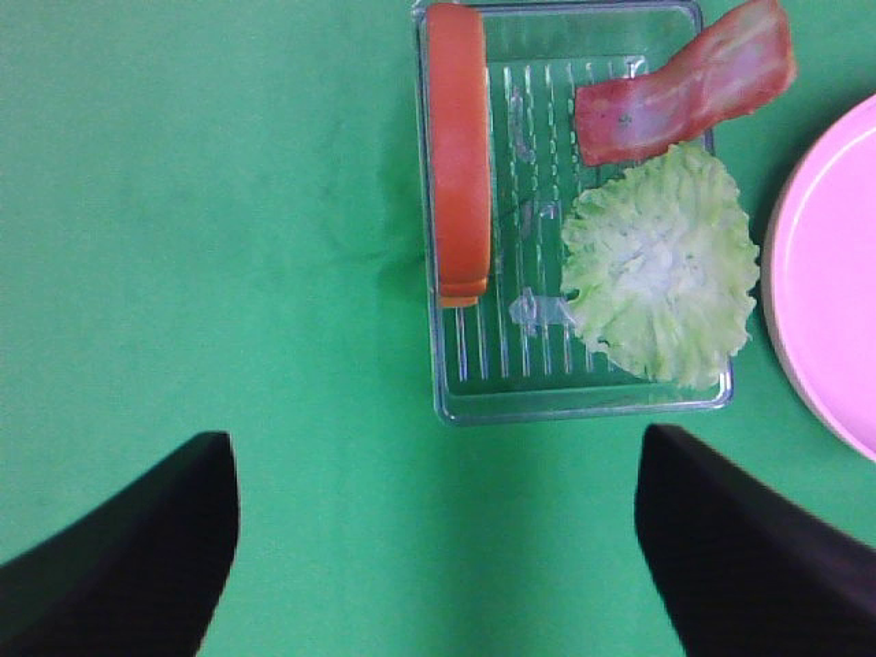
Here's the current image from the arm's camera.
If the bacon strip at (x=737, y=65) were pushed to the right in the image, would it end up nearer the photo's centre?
No.
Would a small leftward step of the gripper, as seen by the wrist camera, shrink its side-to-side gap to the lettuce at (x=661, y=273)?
No.
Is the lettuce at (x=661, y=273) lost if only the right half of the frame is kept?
No.
